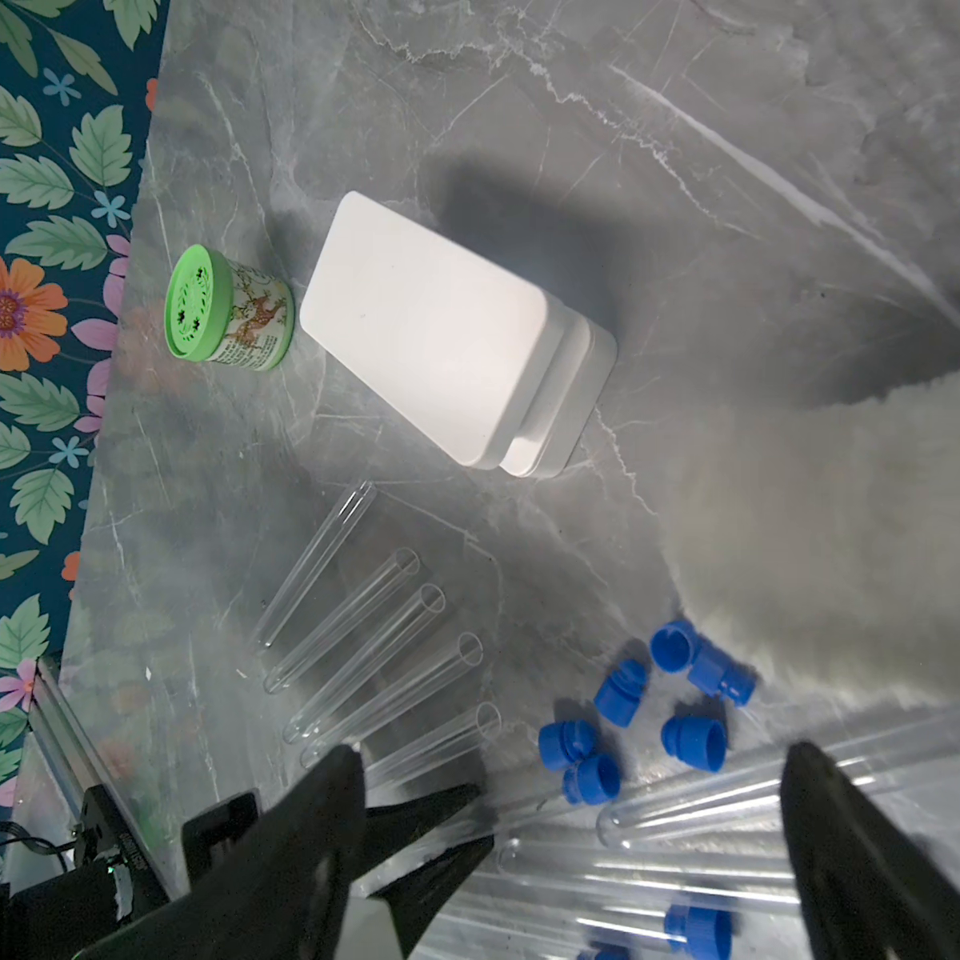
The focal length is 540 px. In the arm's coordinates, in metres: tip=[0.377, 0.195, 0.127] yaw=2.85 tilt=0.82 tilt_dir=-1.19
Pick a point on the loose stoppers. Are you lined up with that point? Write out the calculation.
Loose stoppers: at (694, 742)
Spot straight below the gripper: (732, 672)
Error right in the image ~ -0.012 m
Error up in the image ~ -0.021 m
Image right, in the arm's axes = (cos(yaw), sin(yaw)) = (cos(2.85), sin(2.85)) = (-0.958, 0.287)
Image up, in the arm's axes = (-sin(yaw), cos(yaw)) = (-0.287, -0.958)
Move = error right * image right + error up * image up = -0.012 * (-0.958, 0.287) + (-0.021) * (-0.287, -0.958) = (0.018, 0.017) m
Goal = tip + move = (0.377, 0.195) + (0.018, 0.017) = (0.395, 0.212) m
Length of the move = sqrt(0.018**2 + 0.017**2) = 0.025 m
Lined up (within 0.02 m)? 0.025 >= 0.02, so no
